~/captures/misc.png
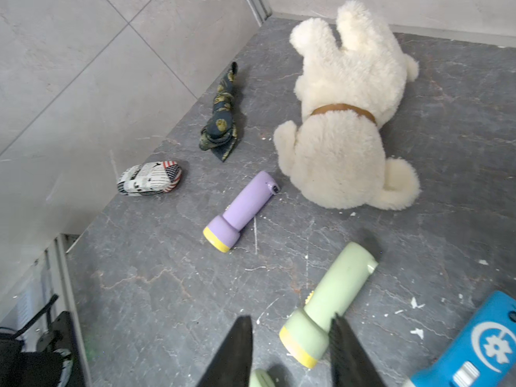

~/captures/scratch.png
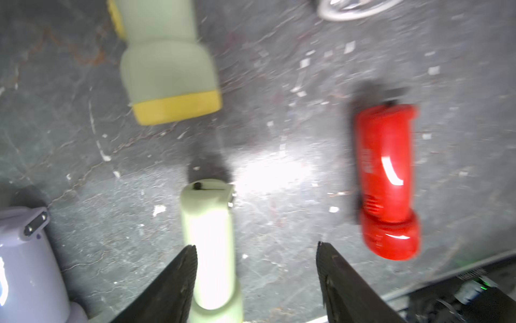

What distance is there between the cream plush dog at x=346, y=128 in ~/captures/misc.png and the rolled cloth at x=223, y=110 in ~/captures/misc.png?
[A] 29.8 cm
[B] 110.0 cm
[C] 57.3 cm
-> [A] 29.8 cm
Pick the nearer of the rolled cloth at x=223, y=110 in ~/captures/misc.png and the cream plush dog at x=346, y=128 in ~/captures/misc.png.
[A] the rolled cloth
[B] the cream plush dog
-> [B] the cream plush dog
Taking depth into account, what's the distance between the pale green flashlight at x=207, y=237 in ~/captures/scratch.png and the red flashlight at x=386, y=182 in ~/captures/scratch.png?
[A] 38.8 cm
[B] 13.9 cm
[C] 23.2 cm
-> [B] 13.9 cm
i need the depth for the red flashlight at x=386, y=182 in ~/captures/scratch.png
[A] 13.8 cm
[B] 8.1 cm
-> [A] 13.8 cm
